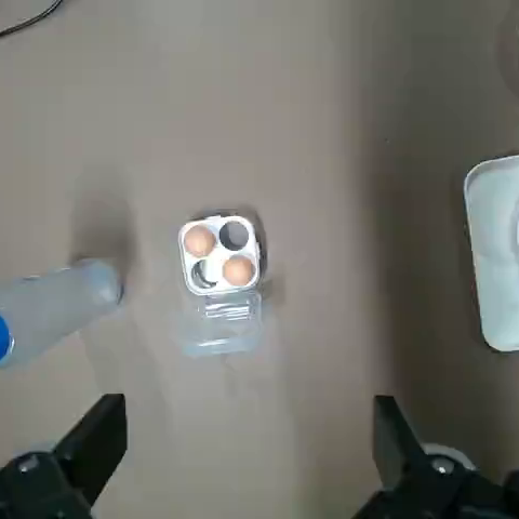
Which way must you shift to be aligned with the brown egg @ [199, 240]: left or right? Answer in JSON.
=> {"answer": "left"}
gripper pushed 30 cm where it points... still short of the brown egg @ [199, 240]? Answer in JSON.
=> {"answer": true}
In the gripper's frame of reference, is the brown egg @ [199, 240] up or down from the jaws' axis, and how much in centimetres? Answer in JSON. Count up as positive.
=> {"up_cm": 3}
